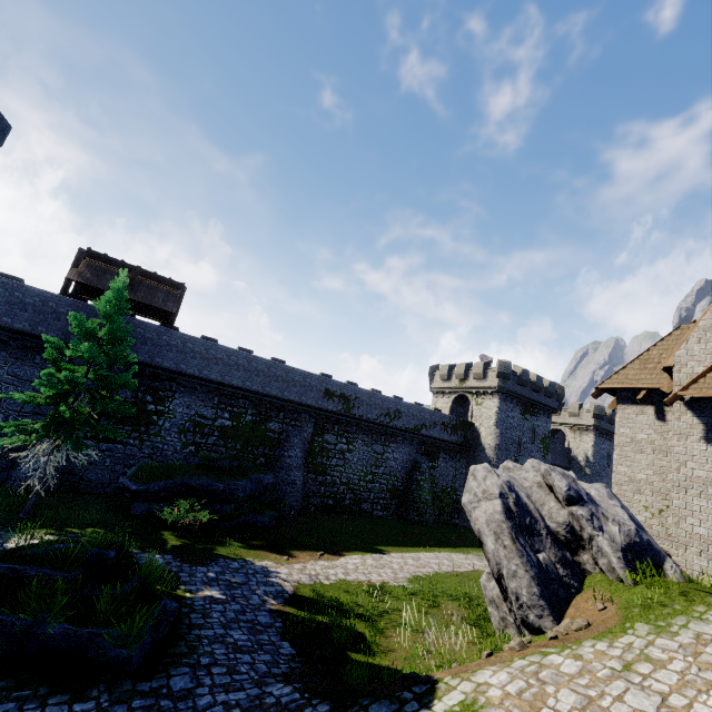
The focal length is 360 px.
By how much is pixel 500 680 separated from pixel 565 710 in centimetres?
110

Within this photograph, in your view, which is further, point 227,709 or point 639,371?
point 639,371

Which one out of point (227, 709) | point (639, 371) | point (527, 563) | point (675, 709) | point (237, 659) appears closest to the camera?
point (675, 709)

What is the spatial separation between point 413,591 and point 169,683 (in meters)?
10.9

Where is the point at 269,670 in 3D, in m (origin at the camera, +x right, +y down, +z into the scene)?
(-1.97, 7.18, 8.13)

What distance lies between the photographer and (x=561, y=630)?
7.86 meters

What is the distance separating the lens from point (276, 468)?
26.4m

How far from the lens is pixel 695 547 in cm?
952

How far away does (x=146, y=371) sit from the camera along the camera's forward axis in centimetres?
2269

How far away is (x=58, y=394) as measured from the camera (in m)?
13.4

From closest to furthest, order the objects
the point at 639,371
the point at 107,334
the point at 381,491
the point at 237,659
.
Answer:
the point at 237,659 < the point at 639,371 < the point at 107,334 < the point at 381,491

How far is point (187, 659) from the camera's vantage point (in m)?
7.79

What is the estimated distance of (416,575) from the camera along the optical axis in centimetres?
1741

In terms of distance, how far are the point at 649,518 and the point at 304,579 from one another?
43.2 feet

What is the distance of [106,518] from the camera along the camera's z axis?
16.0 metres

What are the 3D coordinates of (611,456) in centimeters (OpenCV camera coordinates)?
(3460, 1365, 4825)

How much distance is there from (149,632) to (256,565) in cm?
734

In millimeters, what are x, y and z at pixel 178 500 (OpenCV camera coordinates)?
(-8434, 6848, 16922)

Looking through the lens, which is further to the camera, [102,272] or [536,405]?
[536,405]

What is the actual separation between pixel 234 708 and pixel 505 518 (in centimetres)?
795

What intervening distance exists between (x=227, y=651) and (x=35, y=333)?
2045 centimetres

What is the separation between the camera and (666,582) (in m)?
8.90
